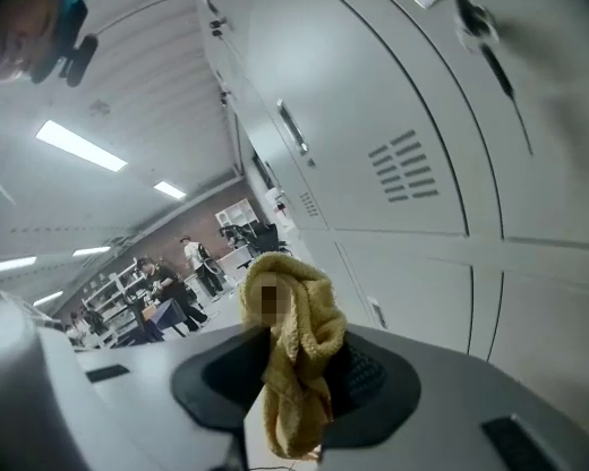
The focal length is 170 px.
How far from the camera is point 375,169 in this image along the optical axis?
0.601ft

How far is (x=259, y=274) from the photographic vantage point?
0.321 feet

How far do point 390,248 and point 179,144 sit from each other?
338.6 centimetres

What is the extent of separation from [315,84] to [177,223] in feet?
15.393

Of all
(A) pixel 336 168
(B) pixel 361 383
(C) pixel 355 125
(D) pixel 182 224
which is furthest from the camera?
(D) pixel 182 224

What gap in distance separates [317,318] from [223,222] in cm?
448.6

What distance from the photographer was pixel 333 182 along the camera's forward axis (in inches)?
11.03

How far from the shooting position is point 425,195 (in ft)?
0.457

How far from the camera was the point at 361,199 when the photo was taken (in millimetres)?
236

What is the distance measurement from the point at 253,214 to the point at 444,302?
14.500 feet

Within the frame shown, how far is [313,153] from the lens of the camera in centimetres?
28.8

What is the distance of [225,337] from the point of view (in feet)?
0.245

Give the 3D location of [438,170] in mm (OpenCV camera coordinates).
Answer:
(122, -56, 115)

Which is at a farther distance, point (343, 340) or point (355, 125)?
point (355, 125)

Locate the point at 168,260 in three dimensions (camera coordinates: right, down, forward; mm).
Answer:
(-3183, 625, 3733)

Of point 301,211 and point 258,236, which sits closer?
point 301,211

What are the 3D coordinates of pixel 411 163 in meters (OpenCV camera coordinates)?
(0.110, -0.069, 0.136)

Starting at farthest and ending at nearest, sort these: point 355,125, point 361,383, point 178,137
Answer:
point 178,137
point 355,125
point 361,383

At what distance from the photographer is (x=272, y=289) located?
9.1 centimetres

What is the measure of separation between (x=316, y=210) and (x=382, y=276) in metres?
0.212

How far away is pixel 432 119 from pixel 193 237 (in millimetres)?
4669

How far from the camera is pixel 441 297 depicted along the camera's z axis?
0.168 m

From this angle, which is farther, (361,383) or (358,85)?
(358,85)
